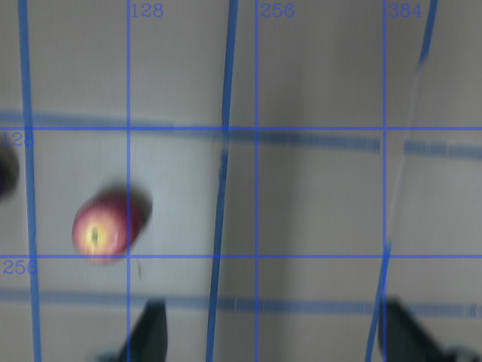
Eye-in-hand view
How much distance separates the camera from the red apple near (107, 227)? ~15.5 inches
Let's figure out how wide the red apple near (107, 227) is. ~3.3 inches
